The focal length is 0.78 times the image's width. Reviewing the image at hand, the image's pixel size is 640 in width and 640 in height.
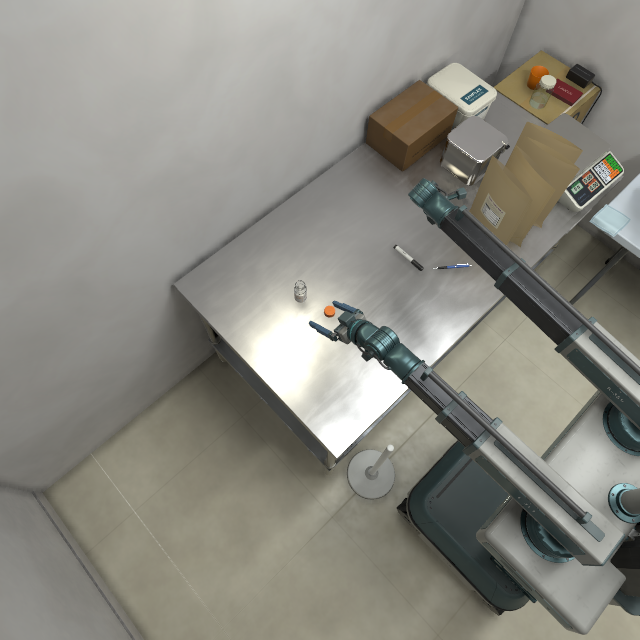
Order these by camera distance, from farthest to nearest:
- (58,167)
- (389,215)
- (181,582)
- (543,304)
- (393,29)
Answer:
(181,582), (389,215), (393,29), (543,304), (58,167)

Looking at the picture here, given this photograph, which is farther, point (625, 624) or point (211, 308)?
point (625, 624)

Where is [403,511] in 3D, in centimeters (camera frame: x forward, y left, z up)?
(212.4, -34.9, -80.1)

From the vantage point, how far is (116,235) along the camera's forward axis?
1437mm

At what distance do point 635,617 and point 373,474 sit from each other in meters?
1.17

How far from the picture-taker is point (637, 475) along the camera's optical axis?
1.22 m

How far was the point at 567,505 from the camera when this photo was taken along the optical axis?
3.352 feet

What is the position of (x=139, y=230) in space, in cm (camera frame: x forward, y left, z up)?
(149.1, 53.0, 26.3)

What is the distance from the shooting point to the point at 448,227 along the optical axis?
137.2cm

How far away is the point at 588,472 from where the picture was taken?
1.22m

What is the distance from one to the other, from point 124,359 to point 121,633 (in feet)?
3.31

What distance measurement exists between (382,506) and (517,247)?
1.21 m

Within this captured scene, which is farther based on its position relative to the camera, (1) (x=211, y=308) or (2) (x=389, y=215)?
(2) (x=389, y=215)

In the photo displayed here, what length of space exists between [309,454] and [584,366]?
4.462 ft

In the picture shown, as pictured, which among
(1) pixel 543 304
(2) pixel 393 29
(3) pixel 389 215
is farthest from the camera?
(3) pixel 389 215

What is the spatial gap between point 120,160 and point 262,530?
1585 mm

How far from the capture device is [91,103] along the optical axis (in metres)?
1.10

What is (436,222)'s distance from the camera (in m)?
1.40

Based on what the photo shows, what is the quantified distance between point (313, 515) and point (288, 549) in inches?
6.64

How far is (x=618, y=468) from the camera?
1.22m

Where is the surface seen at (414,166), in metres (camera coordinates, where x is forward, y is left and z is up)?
(2.023, -0.376, 0.611)

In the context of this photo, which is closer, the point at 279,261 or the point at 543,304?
the point at 543,304

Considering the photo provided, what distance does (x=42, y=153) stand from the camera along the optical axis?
1.10 meters
